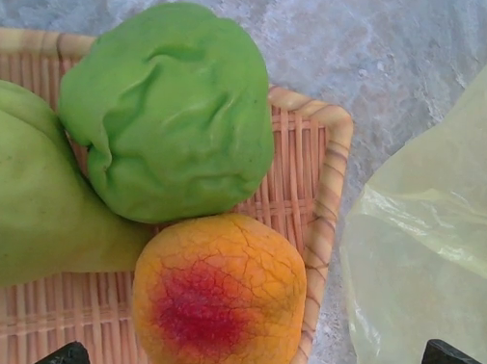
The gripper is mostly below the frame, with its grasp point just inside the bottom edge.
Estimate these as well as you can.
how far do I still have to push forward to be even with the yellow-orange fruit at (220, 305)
0.017 meters.

